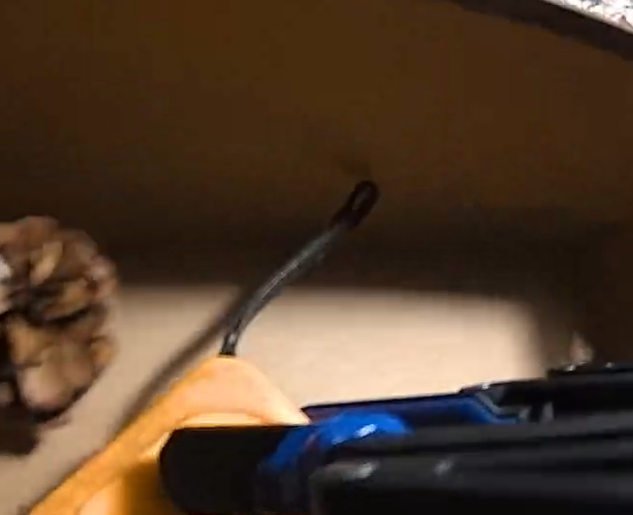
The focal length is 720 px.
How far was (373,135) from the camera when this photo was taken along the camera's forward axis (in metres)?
0.194

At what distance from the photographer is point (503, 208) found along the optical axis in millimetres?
242

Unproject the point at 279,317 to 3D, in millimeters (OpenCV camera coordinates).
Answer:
(-11, 18, 214)

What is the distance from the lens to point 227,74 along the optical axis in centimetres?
16.2

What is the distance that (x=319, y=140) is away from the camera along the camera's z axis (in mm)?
192

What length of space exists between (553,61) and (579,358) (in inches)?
4.79

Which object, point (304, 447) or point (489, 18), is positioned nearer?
point (304, 447)

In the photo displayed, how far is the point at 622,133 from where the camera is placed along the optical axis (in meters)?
0.212

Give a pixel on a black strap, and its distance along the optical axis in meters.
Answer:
(286, 278), 0.204 meters

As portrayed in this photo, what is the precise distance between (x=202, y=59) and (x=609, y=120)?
123 millimetres

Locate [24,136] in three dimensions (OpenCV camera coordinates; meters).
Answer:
(-0.069, -0.031, 0.162)

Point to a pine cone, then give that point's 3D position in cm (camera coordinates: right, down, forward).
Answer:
(18, 331), at (-6.6, 1.5, 14.9)

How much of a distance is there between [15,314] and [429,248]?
0.479 feet

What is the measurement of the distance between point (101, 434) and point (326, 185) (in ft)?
0.311

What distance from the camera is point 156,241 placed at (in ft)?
0.688

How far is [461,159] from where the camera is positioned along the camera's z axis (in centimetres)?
21.2

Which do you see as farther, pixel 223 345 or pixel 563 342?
pixel 563 342

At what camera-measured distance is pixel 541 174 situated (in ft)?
0.741

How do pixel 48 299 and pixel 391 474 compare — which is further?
pixel 48 299
